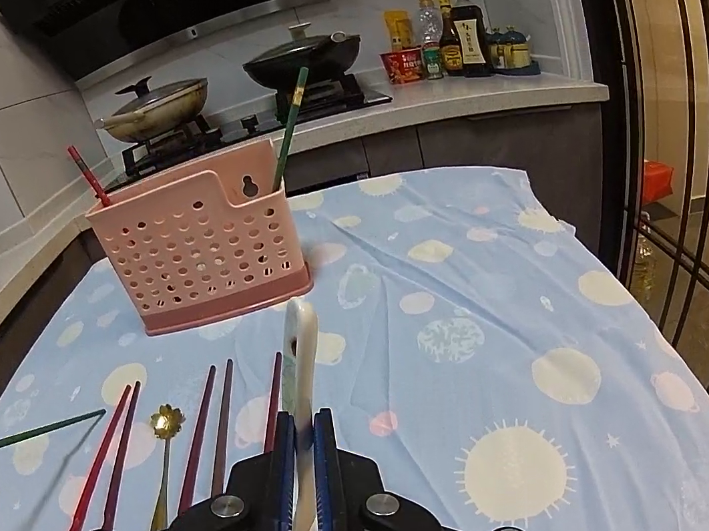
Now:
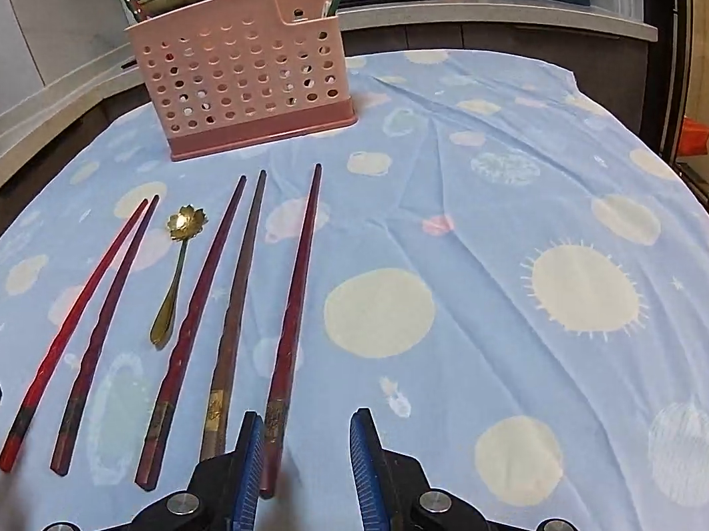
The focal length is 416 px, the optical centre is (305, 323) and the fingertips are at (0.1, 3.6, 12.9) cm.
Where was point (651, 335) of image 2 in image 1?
[576, 507]
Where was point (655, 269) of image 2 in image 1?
[589, 431]
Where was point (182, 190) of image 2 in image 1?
[160, 377]
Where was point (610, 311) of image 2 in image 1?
[536, 493]
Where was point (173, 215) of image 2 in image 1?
[154, 414]
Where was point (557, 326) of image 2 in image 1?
[482, 519]
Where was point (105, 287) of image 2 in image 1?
[105, 482]
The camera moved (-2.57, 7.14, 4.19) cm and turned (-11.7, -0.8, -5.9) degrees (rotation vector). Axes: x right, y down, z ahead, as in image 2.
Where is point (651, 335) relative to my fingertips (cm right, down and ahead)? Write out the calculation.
Same point in image 1: (576, 507)
Lens distortion: too large to triangulate
Estimated depth ≈ 14.4 cm
Right of the camera ≈ 16.3 cm
Down from the camera ≈ 0.6 cm
From the fingertips = (right, down, depth) - fingertips = (16.3, 0.6, 14.4) - (0.1, 3.6, 12.9) = (16.2, -3.0, 1.5) cm
Between the fingers? no
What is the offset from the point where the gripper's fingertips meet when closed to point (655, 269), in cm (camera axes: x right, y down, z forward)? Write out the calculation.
Same point in image 1: (589, 431)
Lens distortion: too large to triangulate
Estimated depth ≈ 16.8 cm
Right of the camera ≈ 19.5 cm
Down from the camera ≈ -3.0 cm
From the fingertips = (right, down, depth) - fingertips = (19.5, -3.0, 16.8) - (0.1, 3.6, 12.9) = (19.4, -6.6, 3.9) cm
Between the fingers? no
